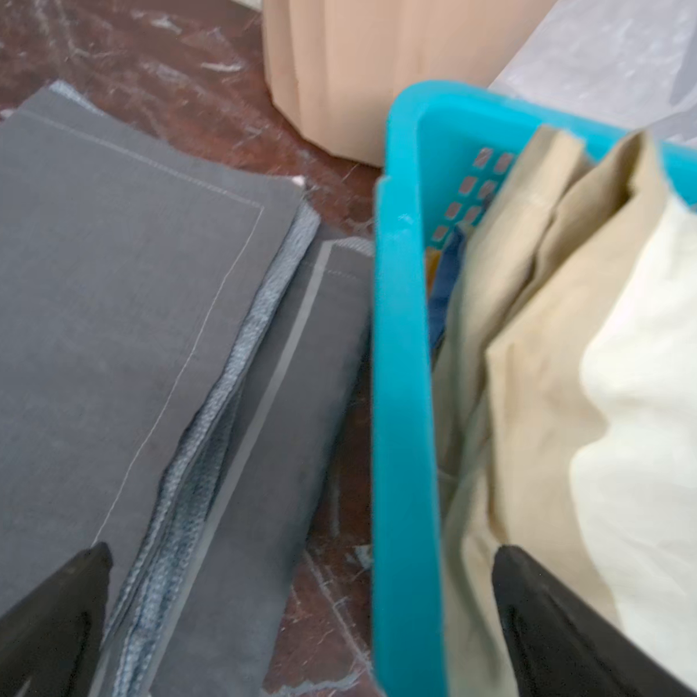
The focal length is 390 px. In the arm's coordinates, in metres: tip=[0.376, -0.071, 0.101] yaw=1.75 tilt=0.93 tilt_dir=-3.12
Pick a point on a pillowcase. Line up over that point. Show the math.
Pillowcase: pixel (679, 393)
Where the gripper would land: (260, 556)
Gap right in the picture ≈ 0.167 m
Gap up in the picture ≈ 0.056 m
Picture right, in the arm's axes = (cos(yaw), sin(yaw)) = (cos(1.75), sin(1.75)) = (-0.178, 0.984)
Picture up, in the arm's axes = (-sin(yaw), cos(yaw)) = (-0.984, -0.178)
Move = gap right × picture right + gap up × picture up = 0.167 × (-0.178, 0.984) + 0.056 × (-0.984, -0.178) = (-0.085, 0.154) m
Target = tip + move = (0.376, -0.071) + (-0.085, 0.154) = (0.291, 0.083) m
Distance to move = √((-0.085)² + 0.154²) = 0.176 m
Lined up already (within 0.02 m)? 0.176 ≥ 0.02, so no
